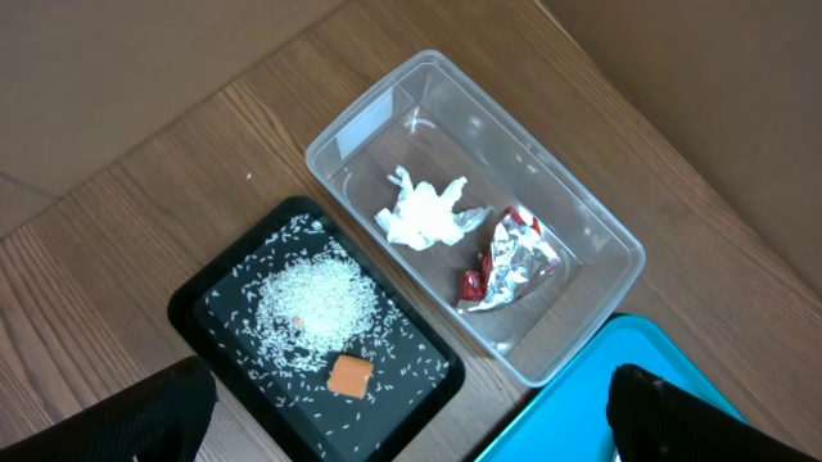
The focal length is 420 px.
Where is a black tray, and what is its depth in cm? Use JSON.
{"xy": [373, 424], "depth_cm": 44.6}
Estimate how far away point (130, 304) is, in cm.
44.4
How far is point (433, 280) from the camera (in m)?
0.48
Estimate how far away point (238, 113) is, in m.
0.50
